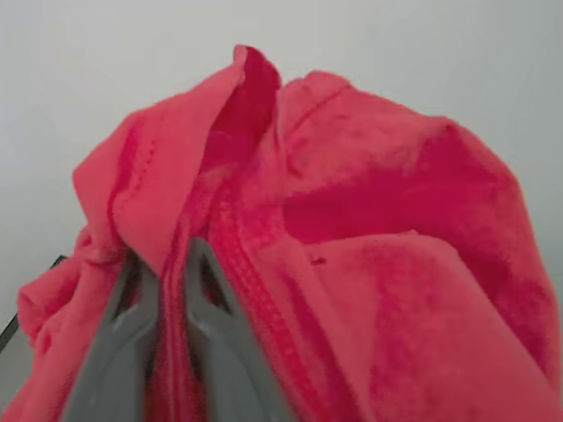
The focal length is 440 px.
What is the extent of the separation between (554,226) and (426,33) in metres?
0.219

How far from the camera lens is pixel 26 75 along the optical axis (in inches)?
19.27

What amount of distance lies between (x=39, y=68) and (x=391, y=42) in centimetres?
40.2

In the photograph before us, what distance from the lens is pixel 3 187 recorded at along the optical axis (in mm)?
522

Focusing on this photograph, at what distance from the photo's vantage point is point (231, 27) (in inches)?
15.41

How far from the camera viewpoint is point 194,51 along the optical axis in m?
0.417

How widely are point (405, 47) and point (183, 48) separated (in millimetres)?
199

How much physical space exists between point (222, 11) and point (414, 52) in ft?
0.535

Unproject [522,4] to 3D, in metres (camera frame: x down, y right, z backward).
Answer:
(-0.142, 0.162, -0.332)

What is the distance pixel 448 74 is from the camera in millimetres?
379

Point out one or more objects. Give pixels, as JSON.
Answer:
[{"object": "bunched garment", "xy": [387, 277]}]

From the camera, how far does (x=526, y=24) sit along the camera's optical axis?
0.341 metres

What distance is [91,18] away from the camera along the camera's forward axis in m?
0.422

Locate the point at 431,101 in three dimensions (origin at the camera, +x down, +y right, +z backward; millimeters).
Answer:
(-92, 121, -399)

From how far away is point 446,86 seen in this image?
0.386 m
